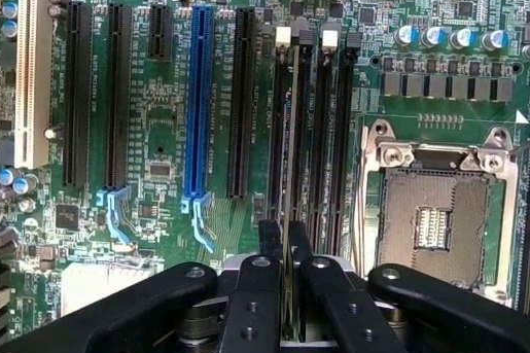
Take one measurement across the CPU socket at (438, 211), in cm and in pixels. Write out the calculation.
Actual size ≈ 7.8 cm
Edge pixels: (355, 206), (514, 216)
Apparent size = √((514 − 355)² + (216 − 206)²) = 159 px
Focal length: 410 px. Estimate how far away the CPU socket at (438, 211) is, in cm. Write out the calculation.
Depth = focal length × actual size ÷ apparent size = 410 × 7.8 ÷ 159 = 20.1 cm
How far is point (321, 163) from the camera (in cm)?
19.4
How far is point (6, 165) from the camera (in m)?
0.20
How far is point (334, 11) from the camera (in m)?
0.19
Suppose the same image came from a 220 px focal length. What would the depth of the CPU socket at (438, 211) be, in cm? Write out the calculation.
Depth = focal length × actual size ÷ apparent size = 220 × 7.8 ÷ 159 = 10.8 cm
